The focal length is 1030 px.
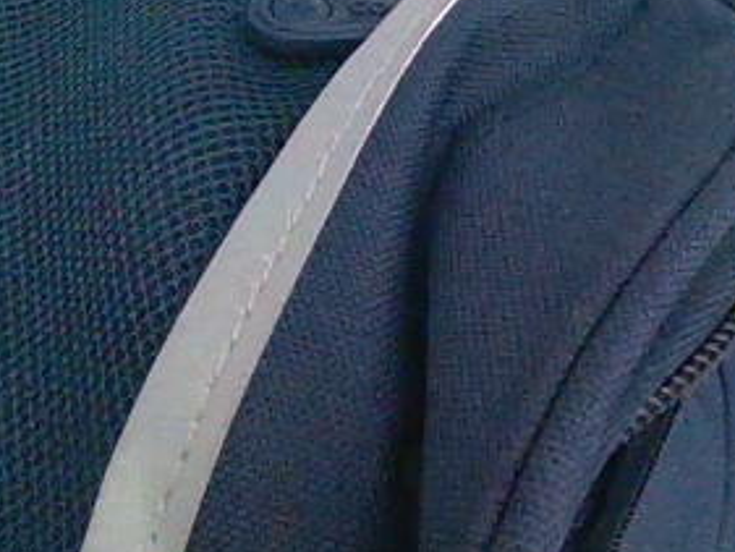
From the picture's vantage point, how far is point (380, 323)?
4.16 inches

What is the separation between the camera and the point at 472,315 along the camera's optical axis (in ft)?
0.304

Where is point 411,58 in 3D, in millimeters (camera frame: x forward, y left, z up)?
(116, -5, 24)

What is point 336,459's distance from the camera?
10.2cm

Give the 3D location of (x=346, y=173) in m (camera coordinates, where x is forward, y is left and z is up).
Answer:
(0.110, 0.002, 0.011)

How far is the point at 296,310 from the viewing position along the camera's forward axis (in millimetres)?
105

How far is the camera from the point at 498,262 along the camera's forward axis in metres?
0.096

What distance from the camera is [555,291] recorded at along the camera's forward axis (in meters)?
0.088

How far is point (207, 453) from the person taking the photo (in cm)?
10.1

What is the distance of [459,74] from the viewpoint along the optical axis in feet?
0.385

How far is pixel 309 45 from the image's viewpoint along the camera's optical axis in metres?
0.136

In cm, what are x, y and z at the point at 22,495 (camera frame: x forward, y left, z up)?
(11.5, 3.8, -2.4)
